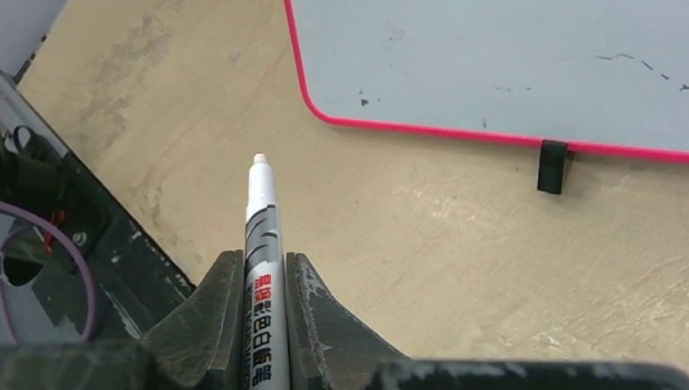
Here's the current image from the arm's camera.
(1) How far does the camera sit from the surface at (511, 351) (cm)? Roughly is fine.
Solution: 34 centimetres, roughly.
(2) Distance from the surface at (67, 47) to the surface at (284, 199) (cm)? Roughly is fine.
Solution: 42 centimetres
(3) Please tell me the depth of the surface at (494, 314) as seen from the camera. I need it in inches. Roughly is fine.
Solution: 14 inches or so.
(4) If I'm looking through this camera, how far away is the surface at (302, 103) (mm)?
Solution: The depth is 457 millimetres.
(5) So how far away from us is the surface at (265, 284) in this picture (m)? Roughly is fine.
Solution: Roughly 0.12 metres.
